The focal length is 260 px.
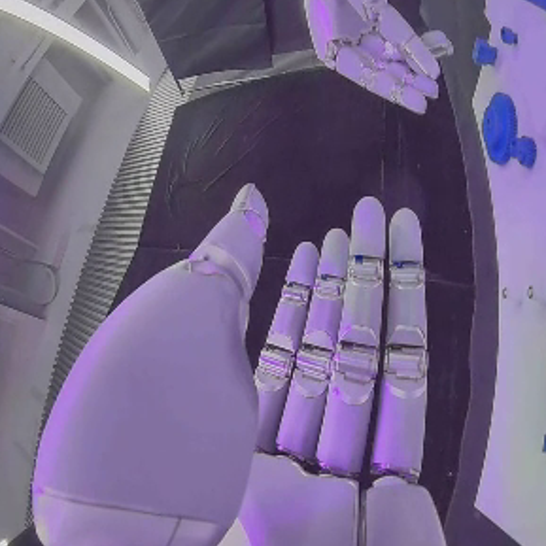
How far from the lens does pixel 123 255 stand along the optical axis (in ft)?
4.192

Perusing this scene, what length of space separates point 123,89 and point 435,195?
94.90 inches

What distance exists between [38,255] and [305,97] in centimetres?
217.2

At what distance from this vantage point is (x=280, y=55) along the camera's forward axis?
1.170 meters

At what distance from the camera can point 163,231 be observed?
43.53 inches

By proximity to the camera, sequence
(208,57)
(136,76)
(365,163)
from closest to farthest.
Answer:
(365,163) → (208,57) → (136,76)

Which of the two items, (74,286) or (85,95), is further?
(85,95)

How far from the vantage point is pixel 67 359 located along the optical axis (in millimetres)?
1229

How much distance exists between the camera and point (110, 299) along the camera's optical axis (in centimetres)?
123.1

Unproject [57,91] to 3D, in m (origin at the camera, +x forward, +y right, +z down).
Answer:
(1.550, -1.806, -1.363)

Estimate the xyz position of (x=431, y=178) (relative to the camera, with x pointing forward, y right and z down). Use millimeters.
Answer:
(708, 489, -234)

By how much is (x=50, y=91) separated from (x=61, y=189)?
2.435 ft

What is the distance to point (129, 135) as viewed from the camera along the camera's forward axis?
5.335 feet

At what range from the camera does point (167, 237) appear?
108.5 cm

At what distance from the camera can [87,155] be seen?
176.3cm

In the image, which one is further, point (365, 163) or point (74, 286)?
point (74, 286)

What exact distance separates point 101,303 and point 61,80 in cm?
180.0

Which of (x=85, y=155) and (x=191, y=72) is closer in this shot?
(x=191, y=72)

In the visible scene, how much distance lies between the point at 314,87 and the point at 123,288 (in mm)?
1134

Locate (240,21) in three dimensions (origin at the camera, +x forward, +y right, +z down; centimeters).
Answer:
(101.6, -10.8, -95.7)

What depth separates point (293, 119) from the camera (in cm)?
99.7

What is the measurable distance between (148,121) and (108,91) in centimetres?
96.7

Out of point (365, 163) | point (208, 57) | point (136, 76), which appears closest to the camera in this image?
point (365, 163)
